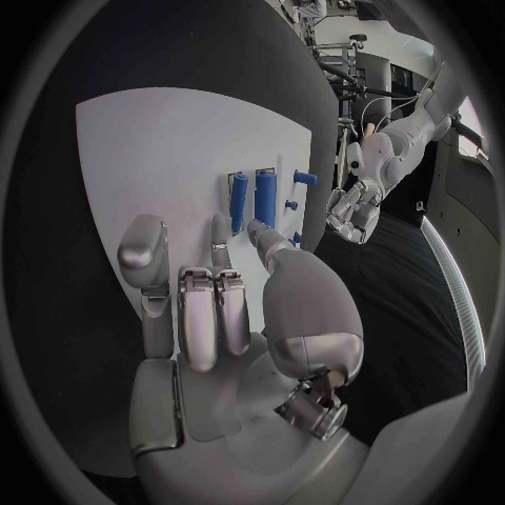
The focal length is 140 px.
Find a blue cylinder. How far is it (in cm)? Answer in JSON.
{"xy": [265, 194], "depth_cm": 15.3}
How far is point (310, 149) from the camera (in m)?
0.302
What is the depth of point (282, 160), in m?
0.201
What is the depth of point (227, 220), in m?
0.156
